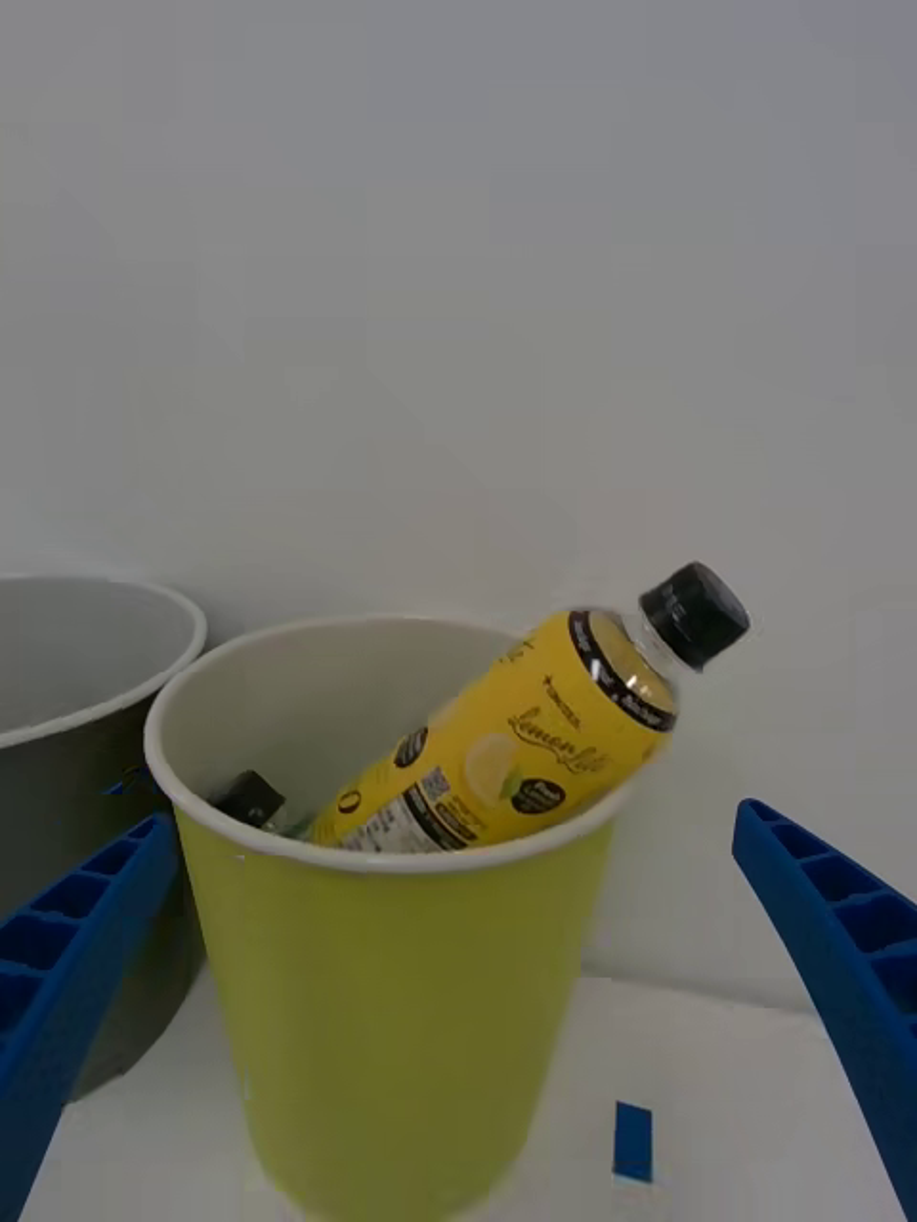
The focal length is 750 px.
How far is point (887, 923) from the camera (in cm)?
11.1
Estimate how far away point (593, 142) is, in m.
0.316
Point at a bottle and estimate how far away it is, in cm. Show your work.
Position in the image: (574, 711)
Edge pixels: (486, 674), (591, 801)
Size in pixels = √((591 − 486)² + (801 − 674)²) = 165 px
Actual size ≈ 5.8 cm
Distance = focal length × actual size ÷ size in pixels = 750 × 5.8 ÷ 165 = 26.4 cm
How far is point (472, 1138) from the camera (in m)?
0.321
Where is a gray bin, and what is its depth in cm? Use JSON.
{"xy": [77, 680], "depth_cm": 44.1}
